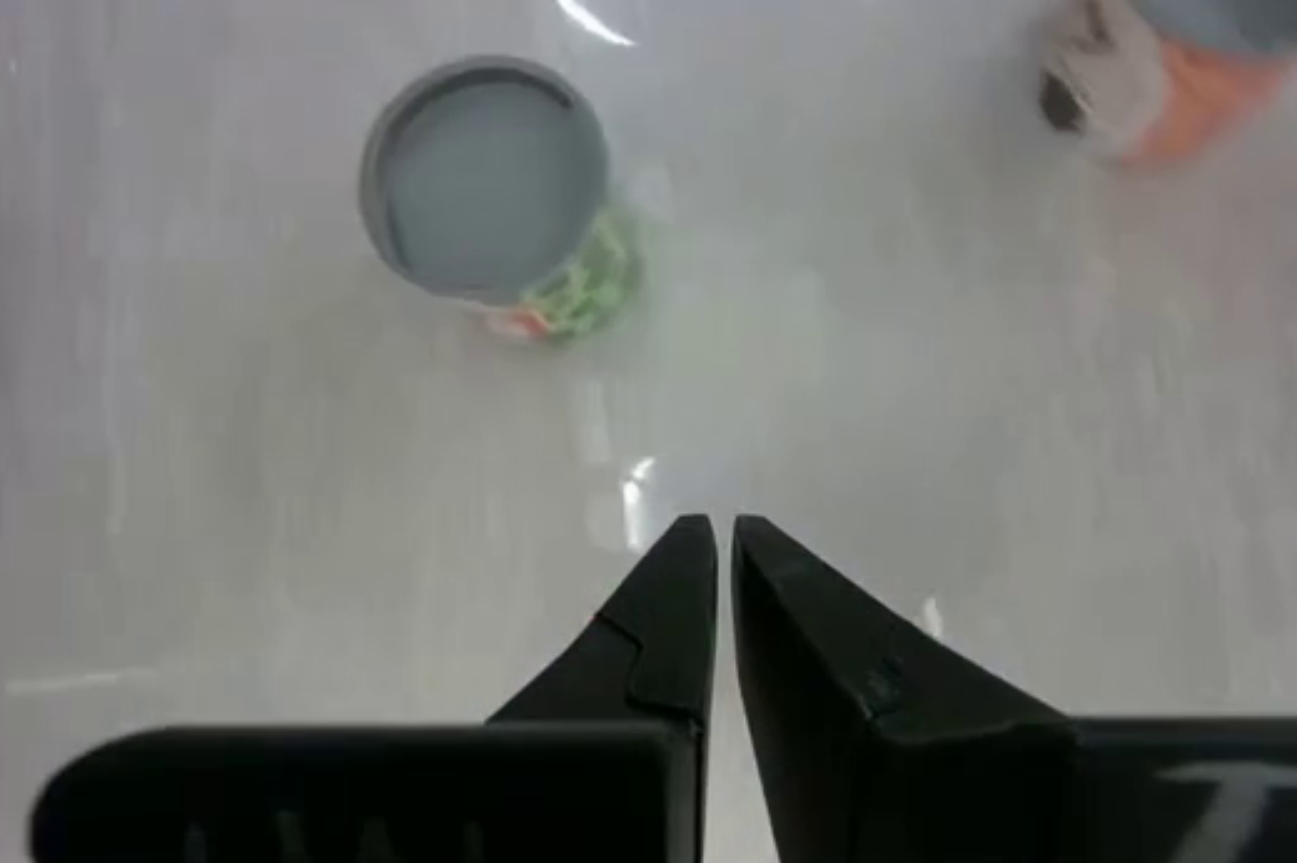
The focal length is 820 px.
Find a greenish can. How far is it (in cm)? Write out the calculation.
Location: (490, 198)
Opposite edges: (381, 251), (607, 165)
Size in pixels = sqrt((607 - 381)^2 + (251 - 165)^2) = 242 px
Actual size ≈ 6.0 cm
Depth = focal length * actual size / size in pixels = 820 * 6.0 / 242 = 20.3 cm
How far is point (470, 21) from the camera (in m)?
0.272
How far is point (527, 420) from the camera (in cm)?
25.3
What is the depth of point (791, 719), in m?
0.075
